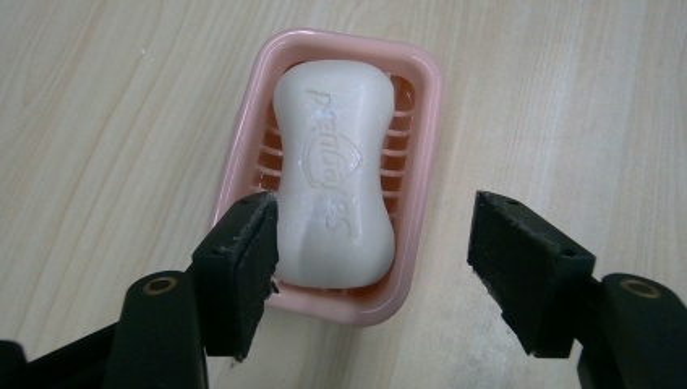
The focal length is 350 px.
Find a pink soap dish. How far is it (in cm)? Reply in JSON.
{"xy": [362, 305], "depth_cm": 13.6}
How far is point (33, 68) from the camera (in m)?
0.199
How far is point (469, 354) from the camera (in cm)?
15.8
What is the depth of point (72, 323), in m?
0.170
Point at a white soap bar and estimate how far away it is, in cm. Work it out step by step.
Position in the image: (332, 93)
Opposite edges: (333, 60), (333, 287)
Size in the image = 287 - 60 = 227 px
Actual size ≈ 8.9 cm
Distance from the camera = focal length · actual size / size in the image = 350 · 8.9 / 227 = 13.7 cm
